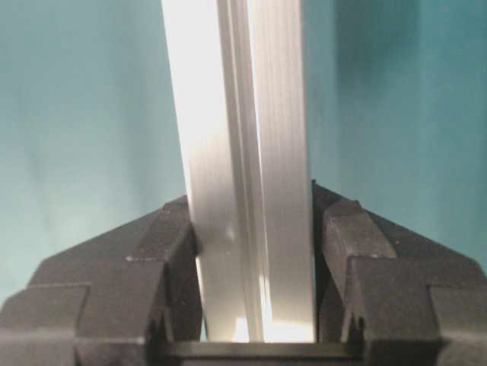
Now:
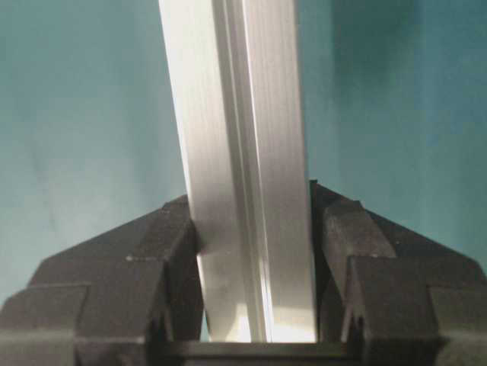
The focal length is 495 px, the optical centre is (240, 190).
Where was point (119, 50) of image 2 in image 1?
[124, 58]
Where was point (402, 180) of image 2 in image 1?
[383, 190]
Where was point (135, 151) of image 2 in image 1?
[134, 153]
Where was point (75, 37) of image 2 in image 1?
[83, 44]
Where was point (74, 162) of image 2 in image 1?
[75, 161]
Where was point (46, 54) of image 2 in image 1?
[54, 59]
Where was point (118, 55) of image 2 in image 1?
[123, 62]
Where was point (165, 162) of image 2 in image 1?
[162, 165]
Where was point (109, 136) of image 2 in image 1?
[110, 139]
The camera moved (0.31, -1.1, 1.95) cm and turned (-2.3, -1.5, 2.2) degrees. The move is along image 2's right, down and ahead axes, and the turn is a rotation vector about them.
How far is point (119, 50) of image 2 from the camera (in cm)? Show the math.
In image 1: (124, 58)
Lens distortion: small
With the camera's turn undone = (124, 58) rotated by (2.3, 1.5, -2.2) degrees = (131, 42)
Shift in x = 131 - 119 = 12 px
Pixels from centre = 131 - 240 = -109 px
Depth = (focal length × move right - pixels from centre × move ahead) / shift = (495 × 0.31 - (-109) × 1.95) / 12 = (153.45 - (-212.55)) / 12 = 366 / 12 = 30.5 cm
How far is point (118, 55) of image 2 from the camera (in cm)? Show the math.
In image 1: (123, 62)
Lens distortion: small
With the camera's turn undone = (123, 62) rotated by (2.3, 1.5, -2.2) degrees = (130, 46)
Shift in x = 130 - 118 = 12 px
Pixels from centre = 130 - 240 = -110 px
Depth = (focal length × move right - pixels from centre × move ahead) / shift = (495 × 0.31 - (-110) × 1.95) / 12 = (153.45 - (-214.5)) / 12 = 367.95 / 12 = 30.7 cm
